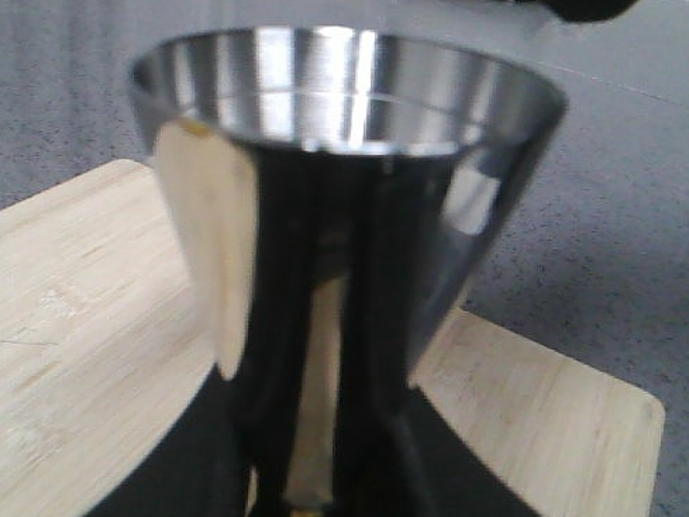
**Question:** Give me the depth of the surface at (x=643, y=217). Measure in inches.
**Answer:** 17.6 inches

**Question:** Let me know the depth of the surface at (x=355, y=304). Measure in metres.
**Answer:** 0.067 metres

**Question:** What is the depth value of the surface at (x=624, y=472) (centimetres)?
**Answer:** 24.6 centimetres

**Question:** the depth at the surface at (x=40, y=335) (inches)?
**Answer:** 9.7 inches

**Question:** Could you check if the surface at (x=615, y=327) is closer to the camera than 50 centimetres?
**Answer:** yep

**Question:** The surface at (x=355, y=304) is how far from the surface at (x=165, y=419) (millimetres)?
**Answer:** 177 millimetres

